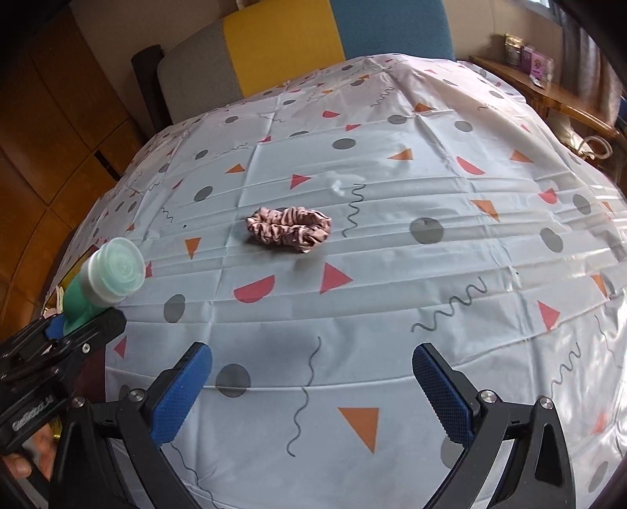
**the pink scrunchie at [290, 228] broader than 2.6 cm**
Yes

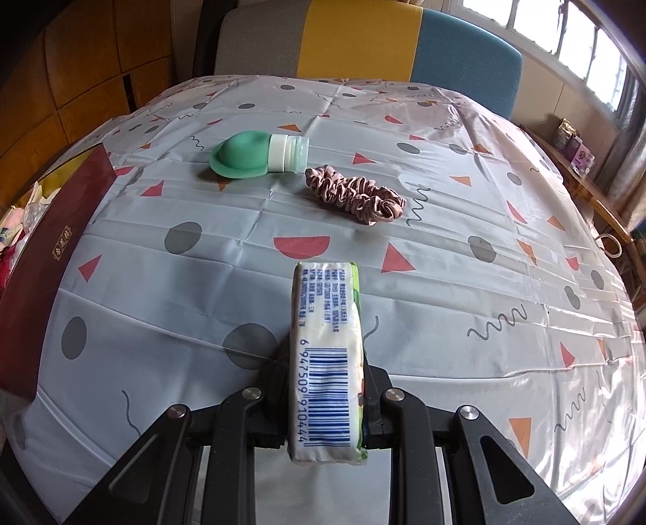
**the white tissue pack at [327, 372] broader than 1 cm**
Yes

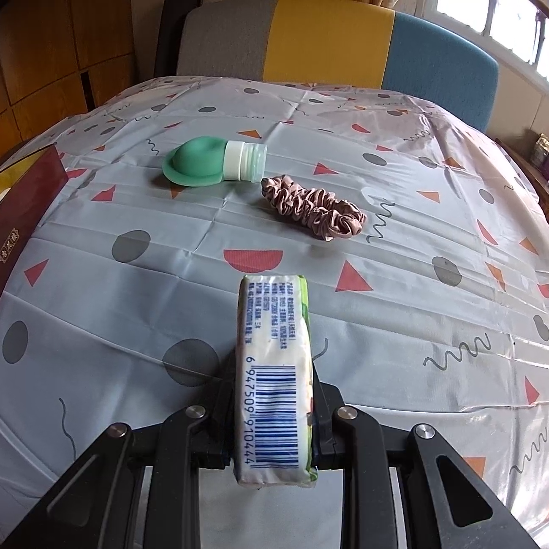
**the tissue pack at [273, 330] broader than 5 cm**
No

